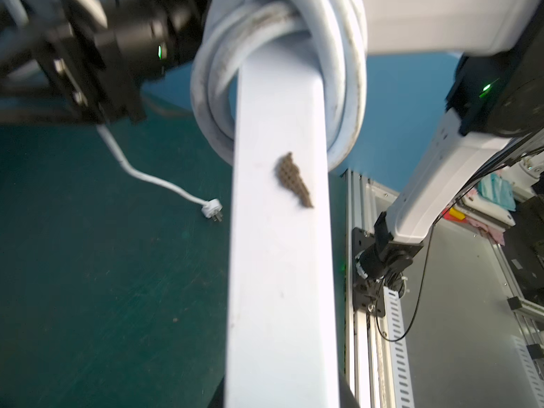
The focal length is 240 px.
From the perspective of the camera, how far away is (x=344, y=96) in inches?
3.13

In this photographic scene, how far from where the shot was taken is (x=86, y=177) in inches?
16.45

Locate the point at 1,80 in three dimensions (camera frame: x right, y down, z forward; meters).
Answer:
(-0.172, -0.074, 0.162)

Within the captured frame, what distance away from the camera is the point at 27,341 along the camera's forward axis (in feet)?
0.912

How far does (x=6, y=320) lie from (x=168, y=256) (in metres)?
0.186

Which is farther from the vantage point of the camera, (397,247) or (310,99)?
(397,247)

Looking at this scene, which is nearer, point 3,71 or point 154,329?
point 3,71

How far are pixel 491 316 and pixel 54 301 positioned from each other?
0.890 m

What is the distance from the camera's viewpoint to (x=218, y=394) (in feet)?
0.188

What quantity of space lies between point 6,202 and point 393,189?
85.0 cm

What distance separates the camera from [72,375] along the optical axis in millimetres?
273

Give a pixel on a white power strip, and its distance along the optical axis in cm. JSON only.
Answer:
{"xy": [212, 209], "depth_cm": 44.7}

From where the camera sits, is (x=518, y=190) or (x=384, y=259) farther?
(x=518, y=190)

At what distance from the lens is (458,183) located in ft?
0.903

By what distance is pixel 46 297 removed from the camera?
12.12 inches

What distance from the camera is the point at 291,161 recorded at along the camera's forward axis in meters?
0.067

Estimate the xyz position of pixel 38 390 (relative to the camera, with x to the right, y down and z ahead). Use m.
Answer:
(-0.259, 0.193, 0.258)

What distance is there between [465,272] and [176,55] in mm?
802
